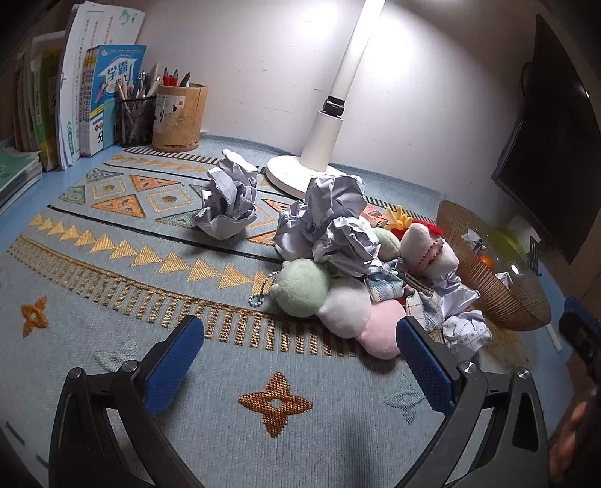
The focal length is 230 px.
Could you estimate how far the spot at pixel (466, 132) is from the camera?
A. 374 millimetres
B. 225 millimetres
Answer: A
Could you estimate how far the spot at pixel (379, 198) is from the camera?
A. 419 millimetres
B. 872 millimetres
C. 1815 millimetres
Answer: A
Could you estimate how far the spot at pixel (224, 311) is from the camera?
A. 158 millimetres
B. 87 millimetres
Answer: A
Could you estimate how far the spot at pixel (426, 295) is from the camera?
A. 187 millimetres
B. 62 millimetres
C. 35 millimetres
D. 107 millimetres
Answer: A
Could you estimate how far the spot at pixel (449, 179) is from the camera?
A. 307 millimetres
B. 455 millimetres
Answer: B
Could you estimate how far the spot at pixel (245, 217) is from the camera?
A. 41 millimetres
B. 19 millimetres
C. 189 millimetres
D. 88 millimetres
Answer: C
